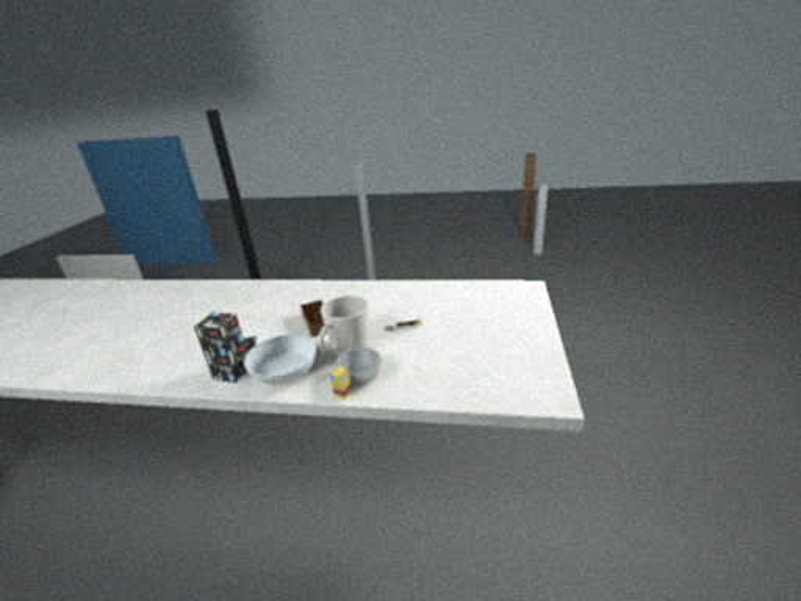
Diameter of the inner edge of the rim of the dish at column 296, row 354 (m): 0.138
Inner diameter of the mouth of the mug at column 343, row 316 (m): 0.093
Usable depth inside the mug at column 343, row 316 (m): 0.092
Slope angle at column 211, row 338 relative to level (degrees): 90
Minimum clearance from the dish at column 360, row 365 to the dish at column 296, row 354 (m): 0.047
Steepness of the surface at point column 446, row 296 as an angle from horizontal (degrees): 0
